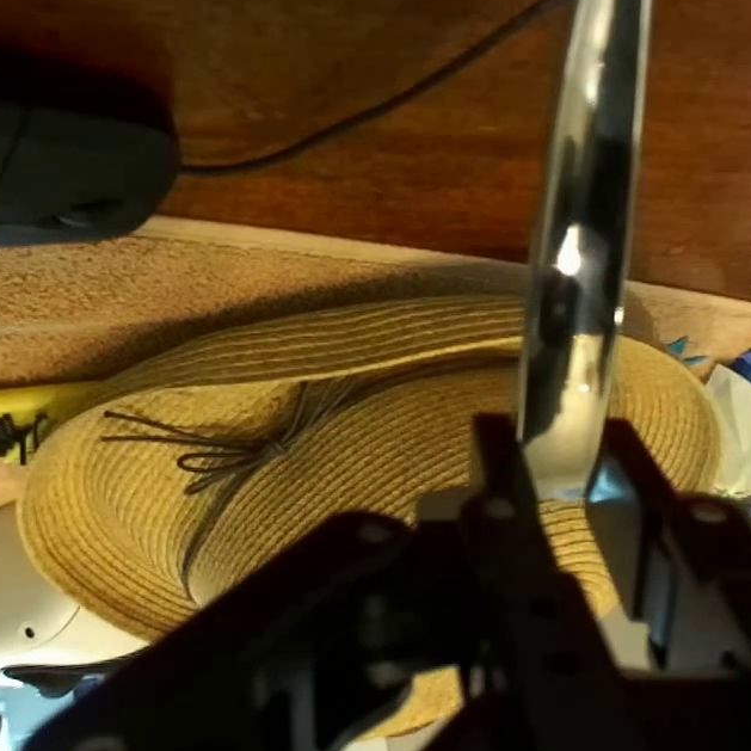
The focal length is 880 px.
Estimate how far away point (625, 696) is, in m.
0.08
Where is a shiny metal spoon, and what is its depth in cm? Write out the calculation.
Position in the image: (588, 208)
Endpoints: (542, 214), (630, 225)
Size in the image = √((630 − 542)² + (225 − 214)²) = 89 px
Actual size ≈ 1.5 cm
Depth = focal length × actual size / size in the image = 880 × 1.5 / 89 = 14.8 cm
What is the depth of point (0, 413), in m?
0.34
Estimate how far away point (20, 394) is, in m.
0.34
